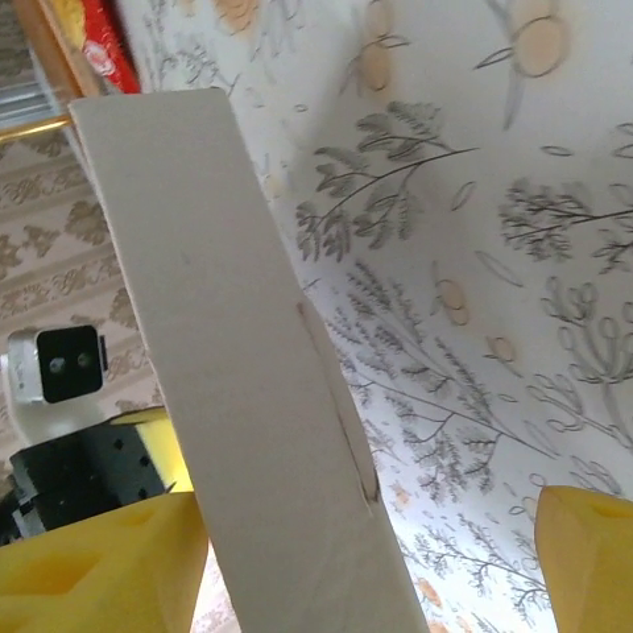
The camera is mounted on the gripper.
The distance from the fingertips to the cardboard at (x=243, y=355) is 1.4 inches.
